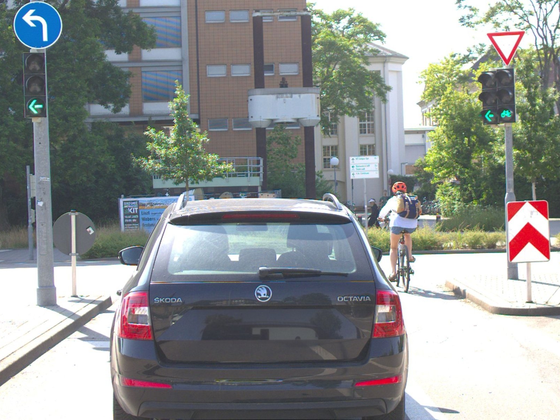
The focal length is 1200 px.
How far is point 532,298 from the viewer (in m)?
15.4

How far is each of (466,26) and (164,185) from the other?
90.2 ft

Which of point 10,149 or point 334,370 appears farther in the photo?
point 10,149

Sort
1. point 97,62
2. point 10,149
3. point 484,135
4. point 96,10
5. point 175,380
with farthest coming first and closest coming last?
point 484,135 > point 96,10 > point 97,62 > point 10,149 > point 175,380

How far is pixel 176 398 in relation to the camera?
6239 millimetres

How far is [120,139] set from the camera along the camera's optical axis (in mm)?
63181

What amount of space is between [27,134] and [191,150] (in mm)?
13308

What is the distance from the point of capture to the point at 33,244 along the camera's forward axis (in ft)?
169

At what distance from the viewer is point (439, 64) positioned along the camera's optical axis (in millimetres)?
79879

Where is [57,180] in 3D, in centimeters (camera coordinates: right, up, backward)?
(-1006, 133, -5424)

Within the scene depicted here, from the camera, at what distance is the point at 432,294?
57.7ft

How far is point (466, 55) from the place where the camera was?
72.8 metres

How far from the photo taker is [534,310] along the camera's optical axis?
14542mm

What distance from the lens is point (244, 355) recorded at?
6.21 meters

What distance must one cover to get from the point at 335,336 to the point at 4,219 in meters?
53.6

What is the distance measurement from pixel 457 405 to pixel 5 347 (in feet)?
14.6

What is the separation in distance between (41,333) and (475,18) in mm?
59895

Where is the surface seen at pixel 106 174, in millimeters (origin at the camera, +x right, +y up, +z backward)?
(-8892, 1829, -61500)

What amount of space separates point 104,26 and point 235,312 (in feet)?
171

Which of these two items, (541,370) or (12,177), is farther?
(12,177)

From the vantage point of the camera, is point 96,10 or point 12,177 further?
point 96,10

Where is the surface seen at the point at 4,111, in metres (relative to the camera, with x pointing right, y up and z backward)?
(-12.38, 4.41, -53.79)

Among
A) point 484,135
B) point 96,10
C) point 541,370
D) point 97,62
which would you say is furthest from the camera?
point 484,135
